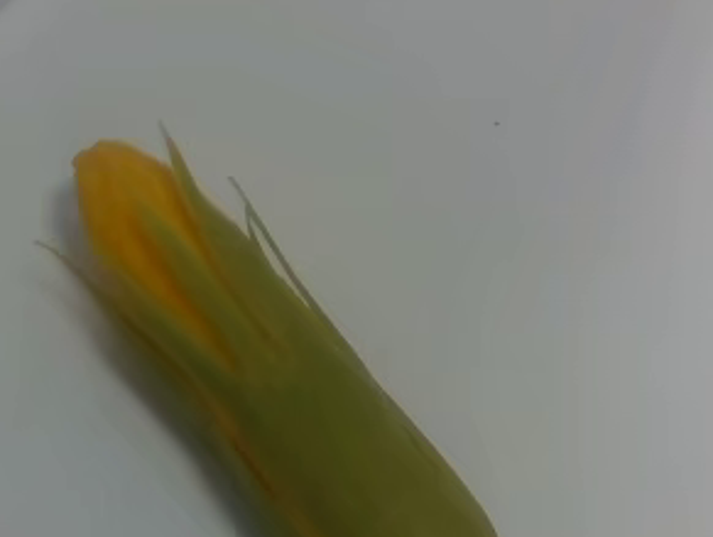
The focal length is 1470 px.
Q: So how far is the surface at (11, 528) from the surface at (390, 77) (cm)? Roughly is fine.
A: 20 centimeters
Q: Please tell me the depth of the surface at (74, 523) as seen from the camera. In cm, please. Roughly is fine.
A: 40 centimeters
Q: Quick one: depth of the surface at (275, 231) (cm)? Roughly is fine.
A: 46 centimeters
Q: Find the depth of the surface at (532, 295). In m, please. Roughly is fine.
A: 0.45 meters
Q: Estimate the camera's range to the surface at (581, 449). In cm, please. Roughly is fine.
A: 42 centimeters
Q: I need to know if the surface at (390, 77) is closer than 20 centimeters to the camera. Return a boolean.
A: false
